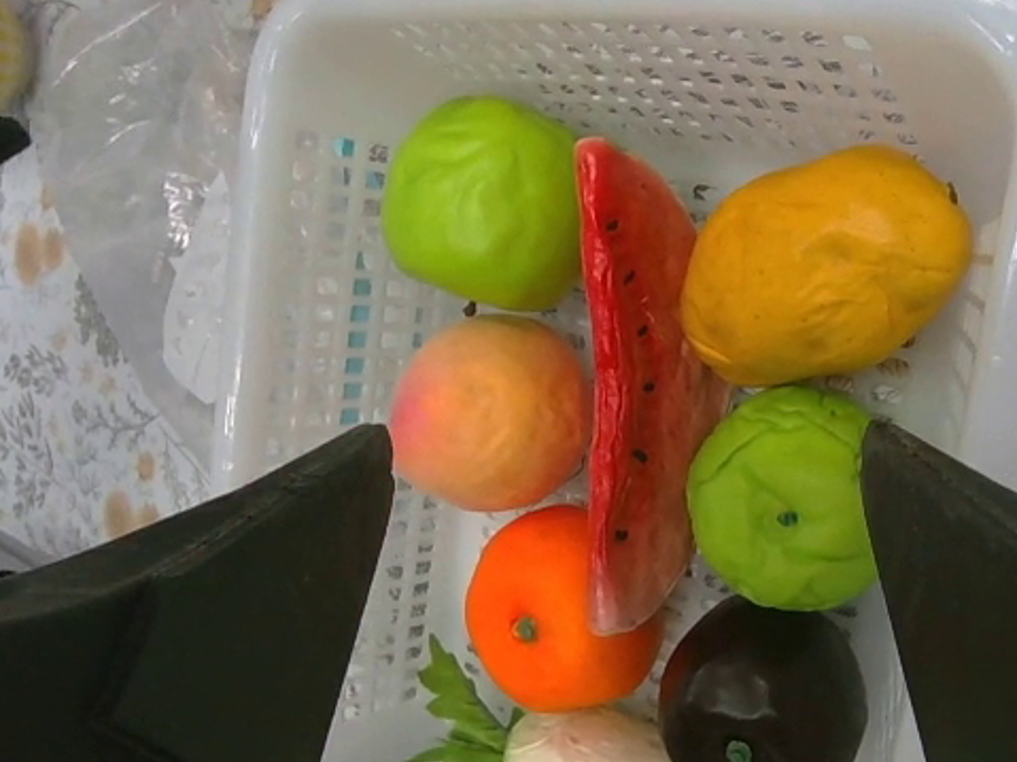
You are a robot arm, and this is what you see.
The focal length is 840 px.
(1) If you reflected this image in a mirror held along its side edge, would the reflection show the watermelon slice at (659, 400) to the right or left of the yellow mango at (824, 262)?
(A) left
(B) right
Solution: (B) right
(2) In a mirrored copy of this image, which would be further left, the green apple at (478, 198) or the watermelon slice at (659, 400)?
(A) the green apple
(B) the watermelon slice
Solution: (B) the watermelon slice
(3) If a pan meant to centre the yellow mango at (824, 262) went the wrong way, which edge of the view would the yellow mango at (824, 262) drift toward, right or left?
(A) right
(B) left
Solution: (A) right
(4) Turn the image a quarter turn counterclockwise. Which of the watermelon slice at (659, 400) or the yellow mango at (824, 262) would then be further left?
(A) the yellow mango
(B) the watermelon slice
Solution: (A) the yellow mango
